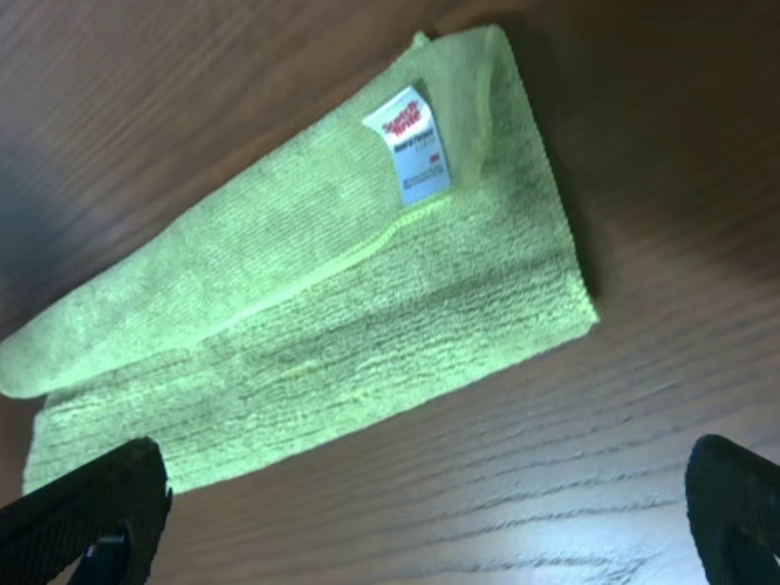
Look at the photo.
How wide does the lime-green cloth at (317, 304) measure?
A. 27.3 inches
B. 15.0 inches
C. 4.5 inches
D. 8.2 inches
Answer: C. 4.5 inches
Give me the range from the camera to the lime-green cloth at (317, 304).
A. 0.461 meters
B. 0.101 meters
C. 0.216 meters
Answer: C. 0.216 meters
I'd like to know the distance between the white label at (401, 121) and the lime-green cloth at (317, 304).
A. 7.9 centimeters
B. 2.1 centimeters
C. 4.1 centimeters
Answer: A. 7.9 centimeters
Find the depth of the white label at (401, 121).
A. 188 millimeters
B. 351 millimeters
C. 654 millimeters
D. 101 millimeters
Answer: A. 188 millimeters
